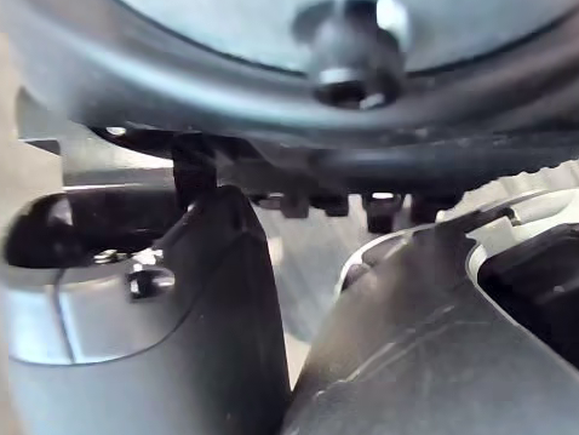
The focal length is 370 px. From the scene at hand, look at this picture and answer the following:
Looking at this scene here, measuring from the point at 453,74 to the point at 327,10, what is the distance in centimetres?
1.5

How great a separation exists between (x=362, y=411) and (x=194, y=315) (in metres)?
0.04

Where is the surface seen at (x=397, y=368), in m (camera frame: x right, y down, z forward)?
(0.022, 0.030, 0.069)

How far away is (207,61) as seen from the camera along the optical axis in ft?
0.13

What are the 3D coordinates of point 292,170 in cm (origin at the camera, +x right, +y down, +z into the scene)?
(0.1, -0.8, 6.5)

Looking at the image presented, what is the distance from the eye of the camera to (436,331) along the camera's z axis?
0.240 ft

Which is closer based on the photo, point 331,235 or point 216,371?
point 216,371

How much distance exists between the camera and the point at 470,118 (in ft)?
0.14

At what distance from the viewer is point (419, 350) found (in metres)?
0.07

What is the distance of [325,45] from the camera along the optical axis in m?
0.04

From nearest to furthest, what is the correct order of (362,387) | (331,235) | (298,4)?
(298,4) → (362,387) → (331,235)

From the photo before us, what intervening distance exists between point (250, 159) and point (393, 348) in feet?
0.16

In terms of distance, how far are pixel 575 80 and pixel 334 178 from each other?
35mm

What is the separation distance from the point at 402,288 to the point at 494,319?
0.110ft

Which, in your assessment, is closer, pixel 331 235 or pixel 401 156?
pixel 401 156

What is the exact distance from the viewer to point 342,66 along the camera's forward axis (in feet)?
0.12

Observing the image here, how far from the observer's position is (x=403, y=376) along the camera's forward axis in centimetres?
6.6

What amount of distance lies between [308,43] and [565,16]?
0.98 inches

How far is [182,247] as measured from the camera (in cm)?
4.5

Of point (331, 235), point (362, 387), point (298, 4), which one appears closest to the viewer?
point (298, 4)

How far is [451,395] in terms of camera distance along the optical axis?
49 mm

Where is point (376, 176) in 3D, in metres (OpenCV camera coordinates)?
(0.015, -0.007, 0.061)
